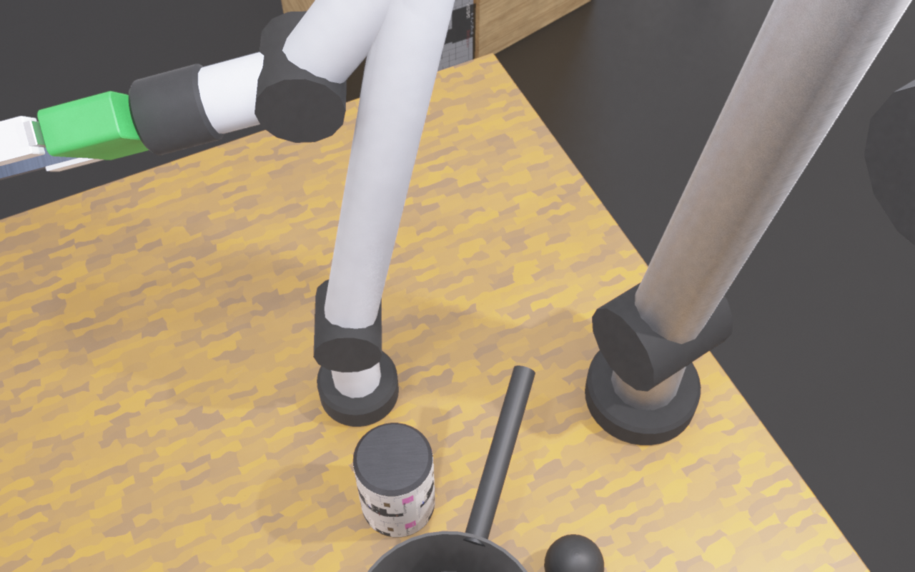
Measured from the camera, the can at pixel 395,479 is thirty-six inches away.
In camera coordinates, the spot at 321,375 has a depth of forty-two inches.
The 3D distance between the spot at 445,462 and the can at pixel 395,479 comes to five inches.
The estimated distance from the spot at 146,11 to the spot at 719,457 is eighty-three inches.
Along the camera's viewing axis, the spot at 186,91 is twenty-nine inches out.
The depth of the spot at 146,11 is one hundred four inches.
Taking depth into account, the spot at 321,375 and the spot at 489,84 are twenty inches apart.
The direct distance between the spot at 614,234 and the spot at 186,91 works out to twenty-five inches.
